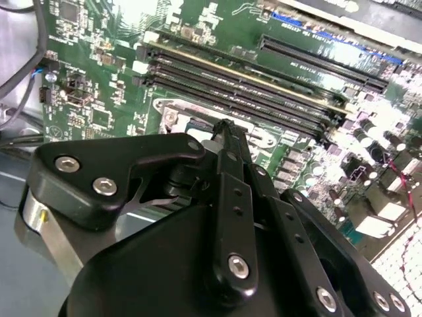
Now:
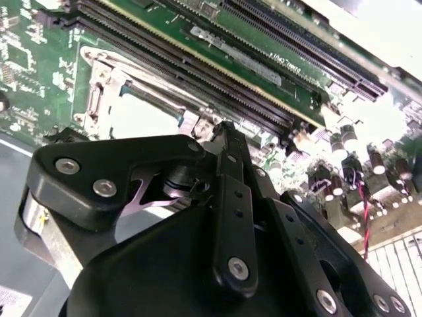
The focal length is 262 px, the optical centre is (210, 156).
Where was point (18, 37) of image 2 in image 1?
[103, 103]
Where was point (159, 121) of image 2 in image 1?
hidden
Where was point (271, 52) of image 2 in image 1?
[297, 75]
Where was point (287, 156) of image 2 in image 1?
[326, 149]
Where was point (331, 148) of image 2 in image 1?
[357, 140]
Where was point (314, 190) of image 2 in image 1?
[352, 178]
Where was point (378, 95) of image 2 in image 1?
[382, 88]
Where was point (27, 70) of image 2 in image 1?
[106, 128]
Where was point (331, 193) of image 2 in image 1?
[367, 177]
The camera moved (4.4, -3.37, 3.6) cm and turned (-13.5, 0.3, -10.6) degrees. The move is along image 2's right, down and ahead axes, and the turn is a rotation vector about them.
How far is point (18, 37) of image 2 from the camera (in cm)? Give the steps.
Match in image 1: (103, 103)
Lens distortion: small
With the camera's turn undone = (103, 103) rotated by (13.5, -0.3, 10.6) degrees = (110, 13)
Disparity in x = 110 - 18 = 92 px
Pixels from centre = 110 - 210 = -100 px
Depth = (focal length × move right - pixels from centre × move ahead) / disparity = (262 × 4.4 - (-100) × 3.6) / 92 = (1152.8 - (-360)) / 92 = 1512.8 / 92 = 16.4 cm
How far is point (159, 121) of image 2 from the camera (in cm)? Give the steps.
Match in image 1: hidden, so can't triangulate
Depth ≈ 17.0 cm
